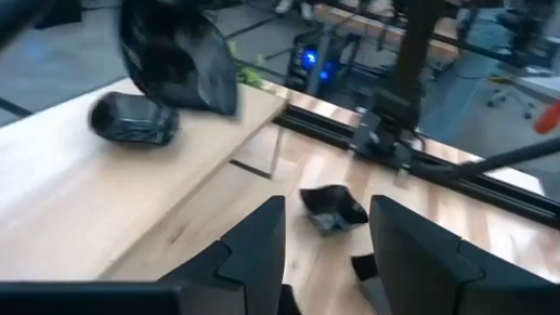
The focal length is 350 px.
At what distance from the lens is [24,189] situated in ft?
0.967

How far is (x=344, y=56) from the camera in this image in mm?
2826

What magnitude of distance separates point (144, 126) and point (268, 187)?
10.41 inches

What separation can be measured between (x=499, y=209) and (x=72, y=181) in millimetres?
683

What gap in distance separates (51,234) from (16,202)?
0.047 meters

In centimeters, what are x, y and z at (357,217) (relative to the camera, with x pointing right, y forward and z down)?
(11.7, 52.1, 8.9)

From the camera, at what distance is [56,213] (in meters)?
0.280

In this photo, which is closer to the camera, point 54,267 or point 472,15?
point 54,267

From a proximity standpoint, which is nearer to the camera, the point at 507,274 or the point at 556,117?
the point at 507,274

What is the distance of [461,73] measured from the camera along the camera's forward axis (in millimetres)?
1849

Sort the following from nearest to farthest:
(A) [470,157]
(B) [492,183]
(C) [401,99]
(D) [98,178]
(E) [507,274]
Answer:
(E) [507,274]
(D) [98,178]
(C) [401,99]
(B) [492,183]
(A) [470,157]

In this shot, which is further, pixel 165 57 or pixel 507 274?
pixel 165 57

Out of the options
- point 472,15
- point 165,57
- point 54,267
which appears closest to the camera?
point 54,267

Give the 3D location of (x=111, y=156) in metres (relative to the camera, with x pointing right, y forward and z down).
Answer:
(-0.162, 0.346, -0.001)

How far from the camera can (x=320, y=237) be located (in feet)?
1.680

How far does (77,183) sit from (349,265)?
34.1 centimetres

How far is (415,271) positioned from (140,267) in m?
0.415

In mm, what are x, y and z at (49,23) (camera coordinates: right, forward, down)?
(-2077, 3232, -1213)

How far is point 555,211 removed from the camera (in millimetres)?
627

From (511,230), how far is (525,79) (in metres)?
3.271

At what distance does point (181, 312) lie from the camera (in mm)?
36

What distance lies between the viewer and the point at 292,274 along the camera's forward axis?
452 millimetres

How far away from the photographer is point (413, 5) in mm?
493
